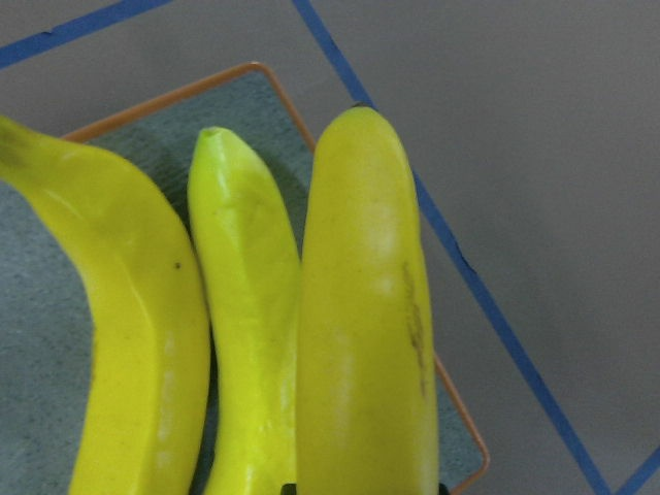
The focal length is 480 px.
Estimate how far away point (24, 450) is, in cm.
18.4
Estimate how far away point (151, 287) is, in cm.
17.1
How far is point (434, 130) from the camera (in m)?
0.303
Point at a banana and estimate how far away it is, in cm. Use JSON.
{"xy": [365, 406], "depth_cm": 12.1}
